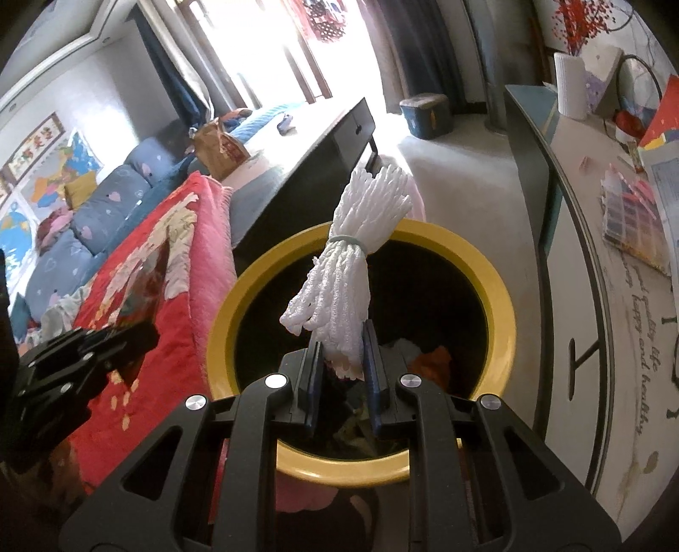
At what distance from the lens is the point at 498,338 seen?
161 mm

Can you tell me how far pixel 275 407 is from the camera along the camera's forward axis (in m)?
0.07

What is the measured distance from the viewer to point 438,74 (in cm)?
127.4

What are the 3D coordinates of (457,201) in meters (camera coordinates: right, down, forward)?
(0.499, -0.293, 1.005)

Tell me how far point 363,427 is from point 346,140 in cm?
108.2

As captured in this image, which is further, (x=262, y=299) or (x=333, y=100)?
(x=333, y=100)

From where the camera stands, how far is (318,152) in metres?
0.85

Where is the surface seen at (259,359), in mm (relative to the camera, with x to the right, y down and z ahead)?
(-83, 92, 253)

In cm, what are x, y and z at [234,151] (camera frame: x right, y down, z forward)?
(-45.1, -50.9, 98.2)

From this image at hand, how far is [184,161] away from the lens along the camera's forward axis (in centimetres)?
188.4

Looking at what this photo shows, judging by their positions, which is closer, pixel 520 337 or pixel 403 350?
pixel 403 350

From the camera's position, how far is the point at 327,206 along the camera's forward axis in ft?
3.07

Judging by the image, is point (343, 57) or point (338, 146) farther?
point (343, 57)

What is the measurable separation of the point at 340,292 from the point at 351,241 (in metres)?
0.04

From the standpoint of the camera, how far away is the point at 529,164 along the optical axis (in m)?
0.58

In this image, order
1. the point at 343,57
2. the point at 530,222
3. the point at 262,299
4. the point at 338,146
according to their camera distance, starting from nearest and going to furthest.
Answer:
the point at 262,299 < the point at 530,222 < the point at 338,146 < the point at 343,57

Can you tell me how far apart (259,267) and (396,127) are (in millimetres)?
1836

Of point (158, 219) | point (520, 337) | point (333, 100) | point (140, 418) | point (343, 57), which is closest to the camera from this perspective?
point (140, 418)

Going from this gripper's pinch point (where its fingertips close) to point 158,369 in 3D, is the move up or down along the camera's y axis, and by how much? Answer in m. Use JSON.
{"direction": "down", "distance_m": 0.050}

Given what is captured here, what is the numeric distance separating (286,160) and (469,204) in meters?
0.74

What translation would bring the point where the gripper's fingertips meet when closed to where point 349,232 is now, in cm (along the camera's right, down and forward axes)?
(0.4, -5.8, 1.8)

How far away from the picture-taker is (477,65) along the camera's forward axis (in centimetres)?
113.5

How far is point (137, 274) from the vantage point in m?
0.32

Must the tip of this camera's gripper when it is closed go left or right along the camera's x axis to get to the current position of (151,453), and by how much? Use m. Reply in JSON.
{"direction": "left", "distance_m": 0.048}

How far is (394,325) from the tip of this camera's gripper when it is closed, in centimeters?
23.7

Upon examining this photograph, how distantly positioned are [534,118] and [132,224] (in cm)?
246.8

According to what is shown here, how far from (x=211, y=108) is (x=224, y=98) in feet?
0.68
